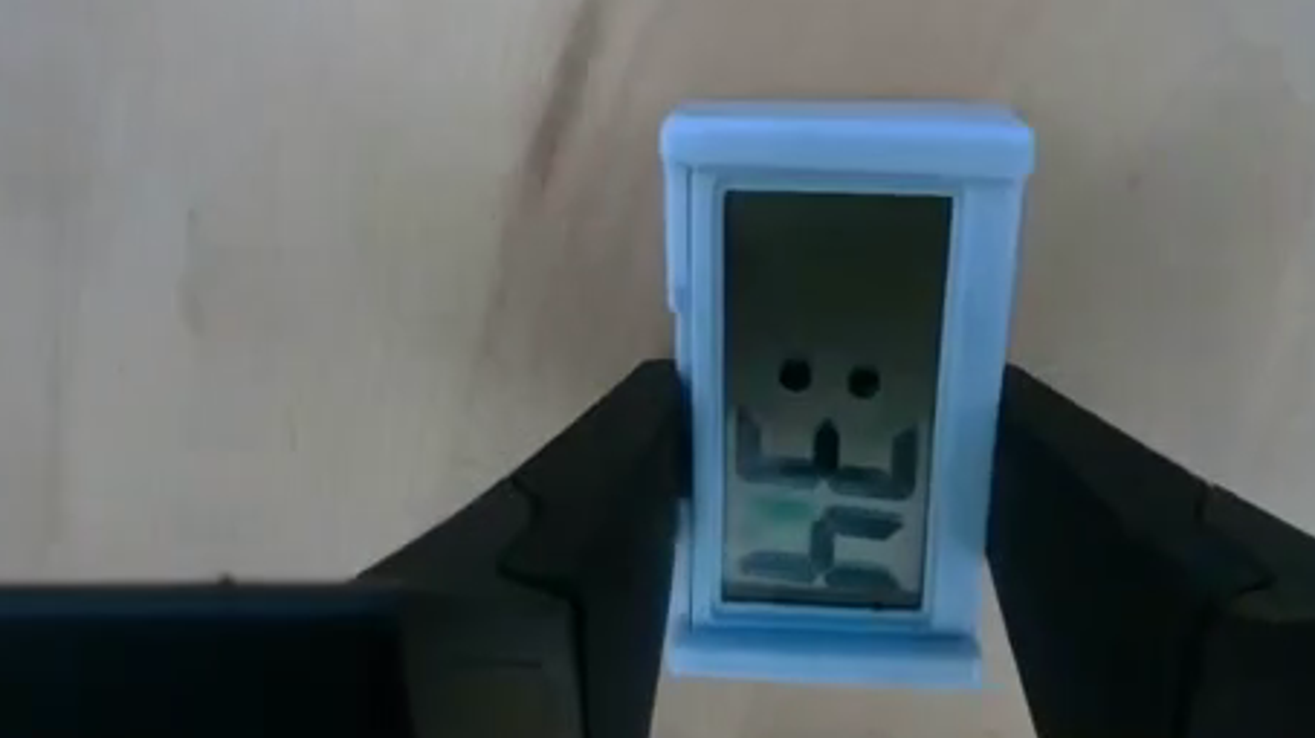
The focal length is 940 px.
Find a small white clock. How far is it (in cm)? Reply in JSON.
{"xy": [847, 201], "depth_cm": 8.9}
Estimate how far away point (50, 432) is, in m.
0.117
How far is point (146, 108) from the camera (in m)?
0.107
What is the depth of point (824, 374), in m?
0.095
